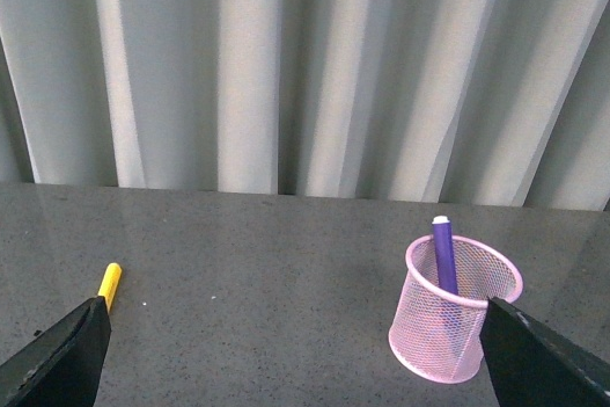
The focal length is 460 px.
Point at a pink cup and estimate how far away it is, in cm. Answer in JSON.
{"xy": [454, 310], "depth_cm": 34.9}
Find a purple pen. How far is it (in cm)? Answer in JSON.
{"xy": [445, 257], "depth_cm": 39.7}
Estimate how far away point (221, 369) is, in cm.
39.6
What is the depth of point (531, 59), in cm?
57.3
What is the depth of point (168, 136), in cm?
63.5
